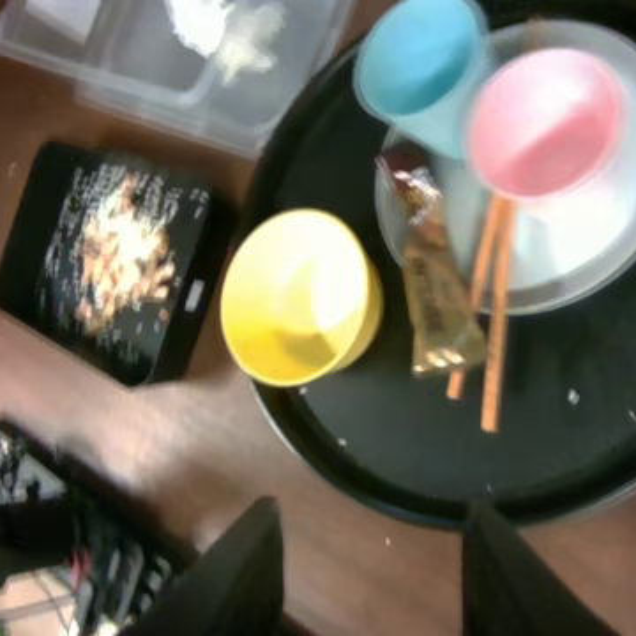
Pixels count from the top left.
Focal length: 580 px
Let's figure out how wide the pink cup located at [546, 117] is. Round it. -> That'd be about 0.07 metres.
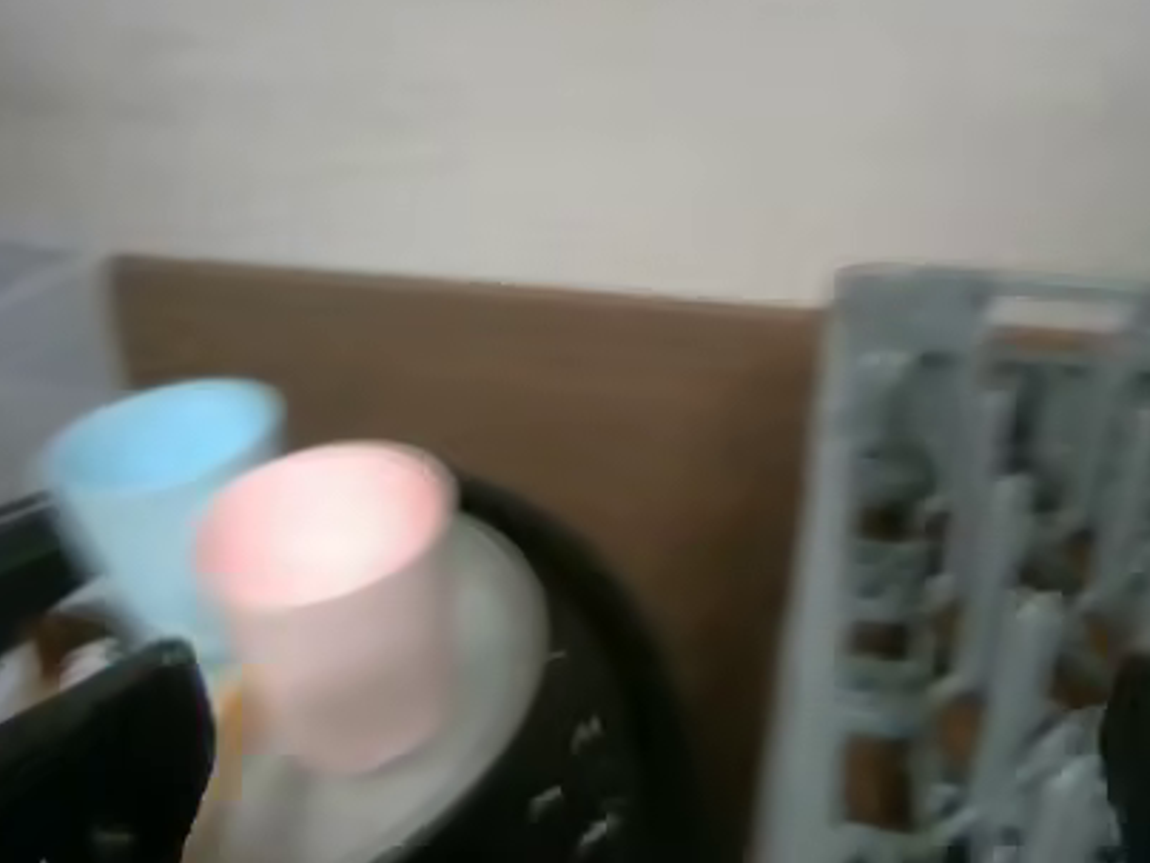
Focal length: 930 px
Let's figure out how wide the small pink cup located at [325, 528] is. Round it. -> That'd be about 0.06 metres.
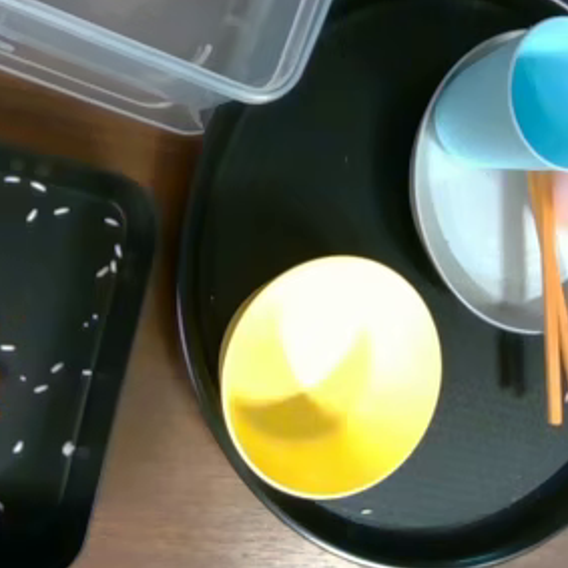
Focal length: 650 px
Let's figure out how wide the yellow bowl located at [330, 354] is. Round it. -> That'd be about 0.12 metres.
